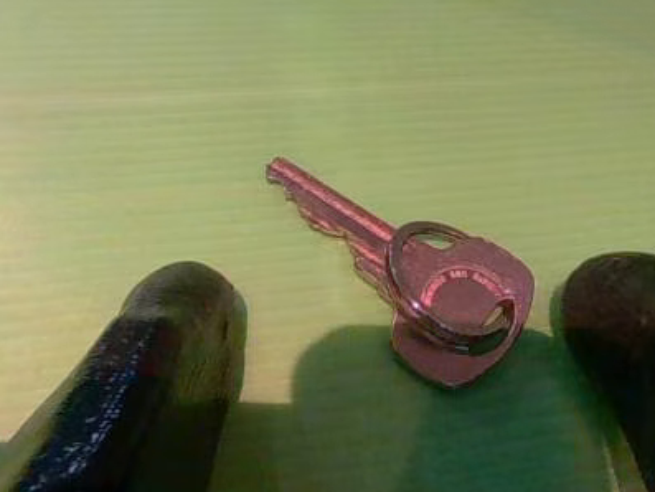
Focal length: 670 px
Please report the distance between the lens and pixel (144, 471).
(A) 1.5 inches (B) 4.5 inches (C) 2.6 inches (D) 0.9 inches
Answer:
(C)
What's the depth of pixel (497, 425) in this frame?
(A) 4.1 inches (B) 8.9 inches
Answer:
(A)
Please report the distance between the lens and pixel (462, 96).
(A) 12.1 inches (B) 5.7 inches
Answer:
(B)
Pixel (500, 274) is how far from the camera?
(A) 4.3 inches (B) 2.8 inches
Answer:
(A)
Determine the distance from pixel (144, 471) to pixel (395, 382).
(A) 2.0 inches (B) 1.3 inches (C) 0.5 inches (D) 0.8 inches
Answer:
(A)
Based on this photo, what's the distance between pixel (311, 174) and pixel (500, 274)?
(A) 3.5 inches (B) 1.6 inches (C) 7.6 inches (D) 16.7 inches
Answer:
(B)
